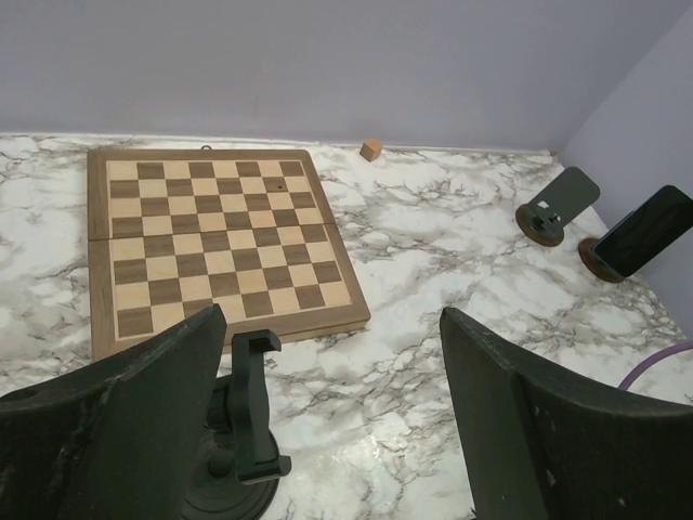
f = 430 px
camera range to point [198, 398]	12.4 cm
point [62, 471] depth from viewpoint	6.6 cm
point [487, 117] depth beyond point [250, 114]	15.2 cm
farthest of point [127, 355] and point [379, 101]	Point [379, 101]
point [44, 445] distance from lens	6.2 cm
